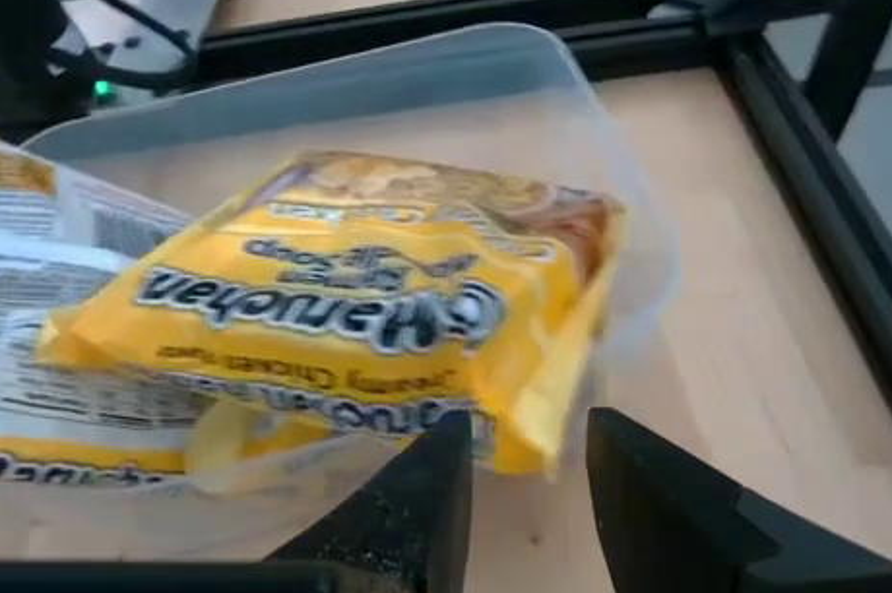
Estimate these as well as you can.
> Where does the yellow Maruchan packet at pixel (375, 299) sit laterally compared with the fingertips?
0.031 meters to the left
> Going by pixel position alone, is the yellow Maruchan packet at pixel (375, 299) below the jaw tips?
No
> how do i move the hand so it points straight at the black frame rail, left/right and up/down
0.070 meters to the right and 0.080 meters up
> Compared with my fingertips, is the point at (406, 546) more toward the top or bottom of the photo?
Bottom
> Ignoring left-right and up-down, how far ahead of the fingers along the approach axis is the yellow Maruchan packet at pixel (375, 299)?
Roughly 0.039 meters
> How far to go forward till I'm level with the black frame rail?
Roughly 0.251 meters
